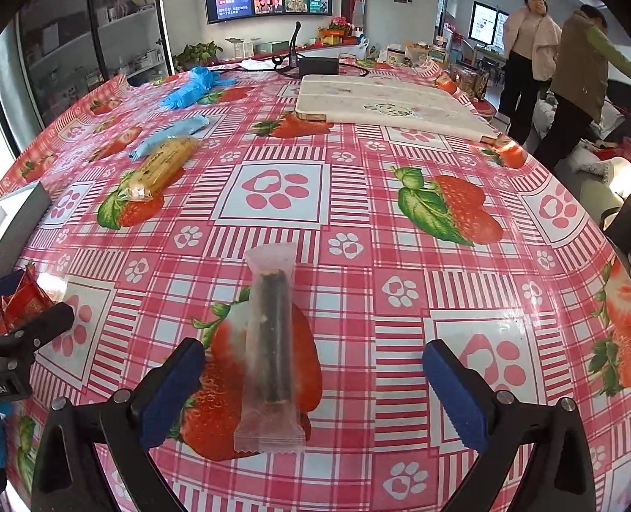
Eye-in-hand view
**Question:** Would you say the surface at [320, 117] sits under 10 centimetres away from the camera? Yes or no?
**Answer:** no

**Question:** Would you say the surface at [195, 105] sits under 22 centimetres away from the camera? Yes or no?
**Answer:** no

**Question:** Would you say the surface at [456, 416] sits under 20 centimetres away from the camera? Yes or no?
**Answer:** yes

